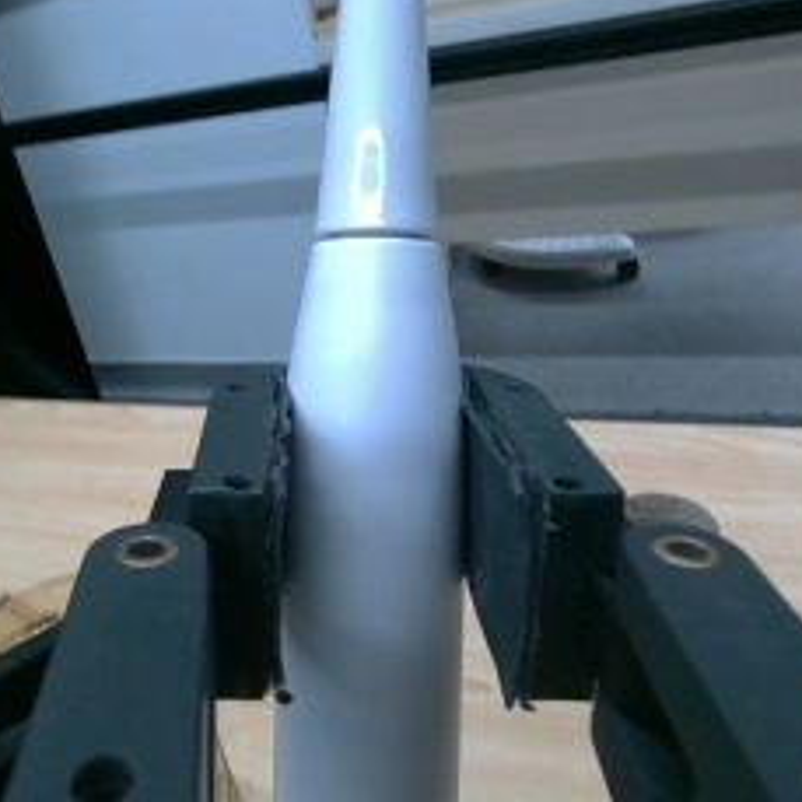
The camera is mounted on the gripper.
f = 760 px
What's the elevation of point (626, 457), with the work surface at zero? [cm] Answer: 0.0 cm
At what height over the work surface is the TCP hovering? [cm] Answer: 20.1 cm
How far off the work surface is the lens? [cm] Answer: 26.2 cm
